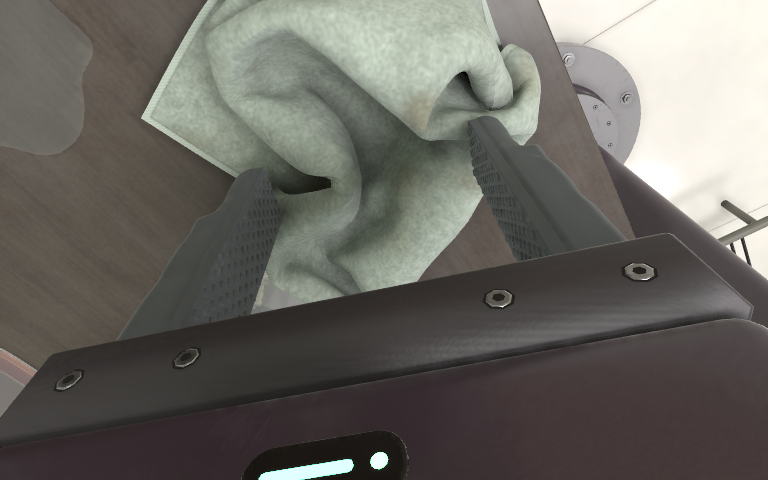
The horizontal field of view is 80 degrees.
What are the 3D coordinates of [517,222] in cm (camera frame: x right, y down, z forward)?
(3.5, -0.5, 12.0)

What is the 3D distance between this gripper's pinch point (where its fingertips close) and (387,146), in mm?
42

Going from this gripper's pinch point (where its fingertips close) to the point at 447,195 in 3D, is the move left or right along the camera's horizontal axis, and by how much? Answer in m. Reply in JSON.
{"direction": "right", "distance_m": 0.034}

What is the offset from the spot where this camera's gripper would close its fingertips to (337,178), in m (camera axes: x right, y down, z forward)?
(-0.013, 0.003, 0.000)

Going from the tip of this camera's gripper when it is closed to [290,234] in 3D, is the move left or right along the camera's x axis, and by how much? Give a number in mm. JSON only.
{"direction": "left", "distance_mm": 35}

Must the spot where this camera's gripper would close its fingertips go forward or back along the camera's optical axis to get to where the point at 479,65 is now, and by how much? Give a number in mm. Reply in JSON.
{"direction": "back", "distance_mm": 19}

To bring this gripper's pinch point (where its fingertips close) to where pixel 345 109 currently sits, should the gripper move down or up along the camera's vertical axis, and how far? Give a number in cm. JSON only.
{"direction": "up", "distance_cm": 3.3}

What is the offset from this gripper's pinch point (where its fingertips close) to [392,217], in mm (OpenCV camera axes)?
(10, 17, 36)

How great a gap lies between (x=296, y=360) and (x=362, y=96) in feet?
0.544

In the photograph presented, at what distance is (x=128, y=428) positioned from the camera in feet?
0.207

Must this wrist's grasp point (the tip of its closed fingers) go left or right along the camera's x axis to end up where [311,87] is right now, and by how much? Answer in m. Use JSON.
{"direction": "left", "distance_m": 0.027}

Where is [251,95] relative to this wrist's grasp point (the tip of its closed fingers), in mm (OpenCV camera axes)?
(-48, -31, 1)

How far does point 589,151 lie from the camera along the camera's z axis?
0.232 meters

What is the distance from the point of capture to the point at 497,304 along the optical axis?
0.222 ft

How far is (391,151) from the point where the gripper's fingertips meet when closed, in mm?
41

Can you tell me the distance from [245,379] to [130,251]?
0.735ft

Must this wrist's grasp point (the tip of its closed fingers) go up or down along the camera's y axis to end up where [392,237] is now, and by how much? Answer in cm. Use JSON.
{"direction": "down", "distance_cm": 2.6}

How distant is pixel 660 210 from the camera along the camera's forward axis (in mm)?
615

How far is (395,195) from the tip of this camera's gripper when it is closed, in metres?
0.035

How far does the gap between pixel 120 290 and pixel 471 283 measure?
25.9 centimetres
